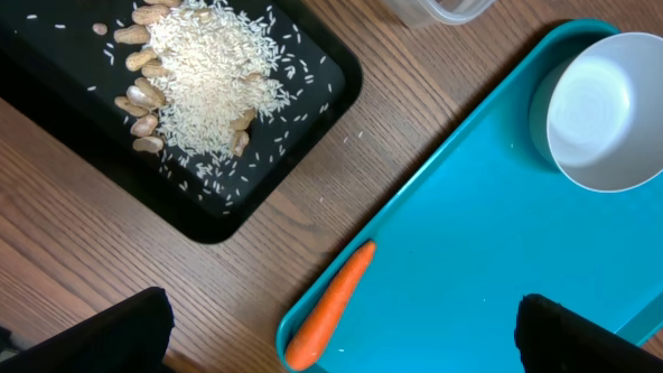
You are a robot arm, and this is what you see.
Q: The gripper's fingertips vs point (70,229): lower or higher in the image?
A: Lower.
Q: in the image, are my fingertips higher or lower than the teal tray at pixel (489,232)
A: Lower.
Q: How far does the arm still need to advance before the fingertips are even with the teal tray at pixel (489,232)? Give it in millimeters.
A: 214 millimeters.
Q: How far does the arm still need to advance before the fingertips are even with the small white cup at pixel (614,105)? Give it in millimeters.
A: 243 millimeters.
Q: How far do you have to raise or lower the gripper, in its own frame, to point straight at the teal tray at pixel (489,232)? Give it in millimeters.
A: Down: 123 millimeters.
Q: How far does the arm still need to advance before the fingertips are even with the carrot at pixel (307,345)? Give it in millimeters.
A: 153 millimeters.
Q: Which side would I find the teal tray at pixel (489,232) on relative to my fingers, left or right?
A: Right.
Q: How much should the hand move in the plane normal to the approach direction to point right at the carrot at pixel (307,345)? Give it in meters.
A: Left: 0.033 meters, down: 0.203 meters.
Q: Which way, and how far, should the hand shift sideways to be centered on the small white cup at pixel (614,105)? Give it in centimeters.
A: Right: 23.7 centimeters.
